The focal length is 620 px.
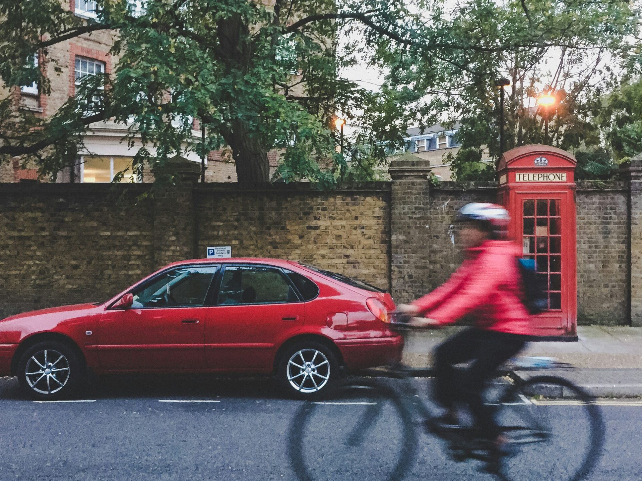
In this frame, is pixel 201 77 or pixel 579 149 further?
pixel 579 149

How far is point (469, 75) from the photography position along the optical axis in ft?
50.1

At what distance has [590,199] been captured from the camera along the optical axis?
36.6 feet

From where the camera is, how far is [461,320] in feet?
14.2

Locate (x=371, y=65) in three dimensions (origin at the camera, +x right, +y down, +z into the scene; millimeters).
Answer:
(1117, -3872, 13564)

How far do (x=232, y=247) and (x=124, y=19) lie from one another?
182 inches

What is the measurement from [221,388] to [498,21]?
11.9 metres

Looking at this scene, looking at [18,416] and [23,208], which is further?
[23,208]

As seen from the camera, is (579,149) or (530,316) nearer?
(530,316)

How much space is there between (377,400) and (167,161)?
699 centimetres

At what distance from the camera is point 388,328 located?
6150mm

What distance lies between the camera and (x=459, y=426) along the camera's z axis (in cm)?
428

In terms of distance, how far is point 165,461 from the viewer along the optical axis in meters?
5.16

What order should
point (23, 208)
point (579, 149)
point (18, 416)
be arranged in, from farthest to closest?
point (579, 149), point (23, 208), point (18, 416)

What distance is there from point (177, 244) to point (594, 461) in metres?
9.07

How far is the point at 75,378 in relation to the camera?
7.14 meters

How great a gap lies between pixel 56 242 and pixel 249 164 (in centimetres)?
402

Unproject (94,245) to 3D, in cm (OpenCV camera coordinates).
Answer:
(-433, 8, 1224)

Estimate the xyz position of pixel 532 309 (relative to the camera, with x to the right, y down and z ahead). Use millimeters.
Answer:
(1488, 489, 4324)

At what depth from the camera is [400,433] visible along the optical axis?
4.15 meters

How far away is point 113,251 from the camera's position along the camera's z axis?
1219 cm

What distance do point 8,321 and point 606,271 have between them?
9.57 meters

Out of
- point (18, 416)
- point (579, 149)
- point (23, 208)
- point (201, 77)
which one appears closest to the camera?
point (18, 416)
